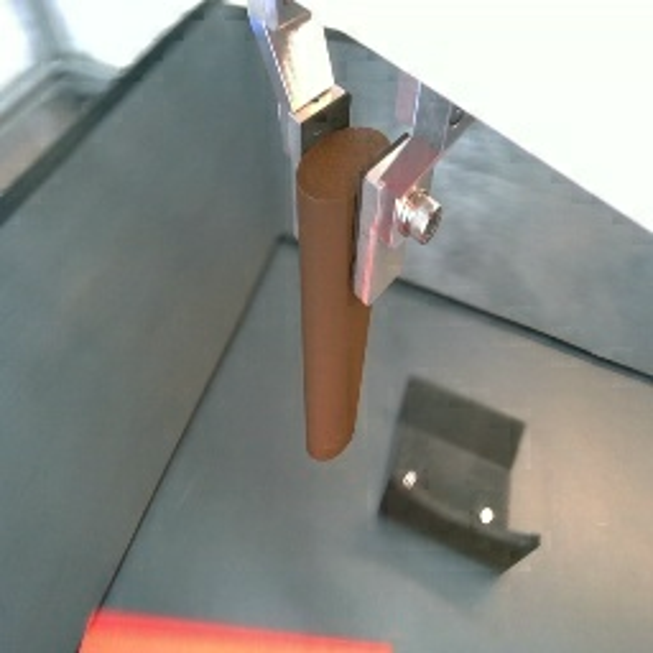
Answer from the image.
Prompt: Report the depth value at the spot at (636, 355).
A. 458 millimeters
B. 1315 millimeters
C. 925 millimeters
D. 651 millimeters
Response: A

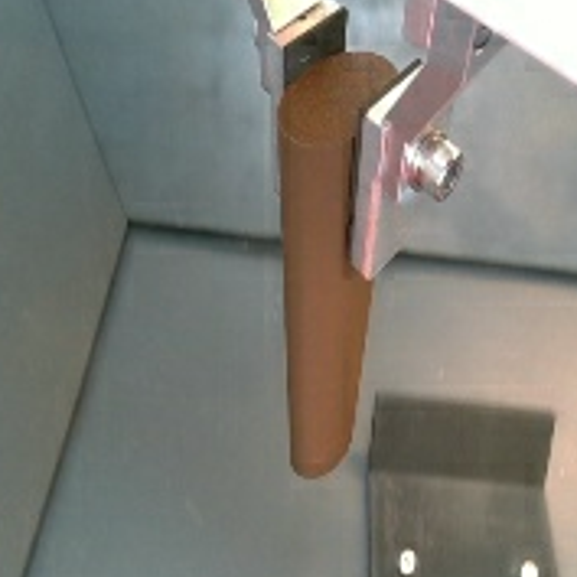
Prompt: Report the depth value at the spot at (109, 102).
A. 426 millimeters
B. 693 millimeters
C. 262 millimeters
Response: A

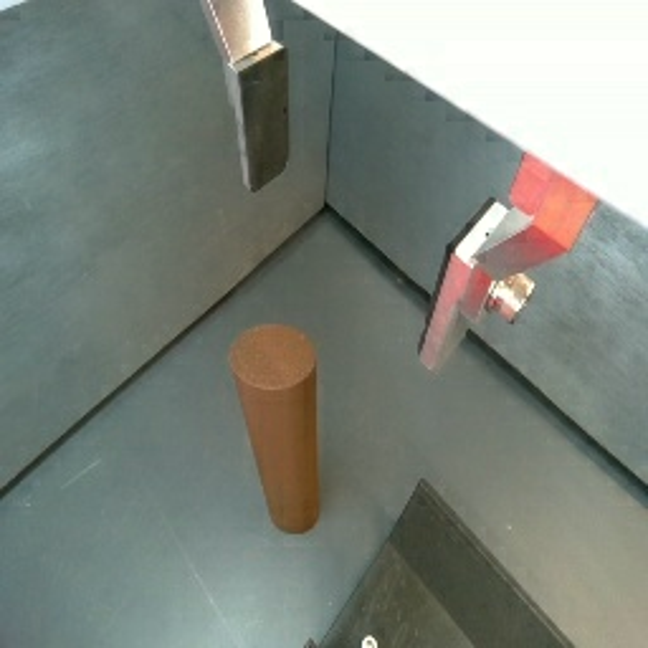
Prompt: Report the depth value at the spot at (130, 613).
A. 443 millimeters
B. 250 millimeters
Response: B

